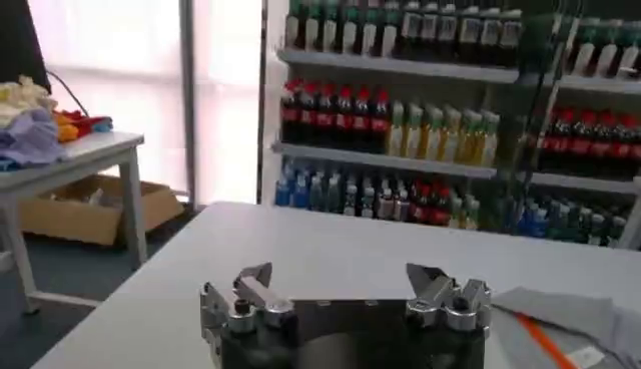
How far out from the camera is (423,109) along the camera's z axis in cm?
130.8

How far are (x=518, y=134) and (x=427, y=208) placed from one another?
421 millimetres

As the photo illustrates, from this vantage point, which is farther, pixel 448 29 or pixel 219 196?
pixel 219 196

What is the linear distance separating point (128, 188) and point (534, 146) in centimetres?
132.9

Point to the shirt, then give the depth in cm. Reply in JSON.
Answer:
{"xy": [575, 318], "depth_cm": 37.1}

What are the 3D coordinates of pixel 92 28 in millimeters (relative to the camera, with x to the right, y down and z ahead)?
(-1353, -945, 1937)

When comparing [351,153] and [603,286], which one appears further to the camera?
[351,153]

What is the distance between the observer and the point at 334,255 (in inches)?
18.08

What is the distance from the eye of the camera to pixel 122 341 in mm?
290

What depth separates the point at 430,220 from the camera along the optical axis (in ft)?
4.47

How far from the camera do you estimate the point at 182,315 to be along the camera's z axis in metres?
0.33

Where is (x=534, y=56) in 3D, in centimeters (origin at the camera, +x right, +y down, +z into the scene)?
(72.0, -44.6, 110.9)

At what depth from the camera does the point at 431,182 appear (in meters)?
1.41

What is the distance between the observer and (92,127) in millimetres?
1011

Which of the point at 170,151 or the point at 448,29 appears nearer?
the point at 448,29

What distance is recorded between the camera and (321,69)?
1.54 metres

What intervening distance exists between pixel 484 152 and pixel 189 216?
1782mm

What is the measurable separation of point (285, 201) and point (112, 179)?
4.701 ft
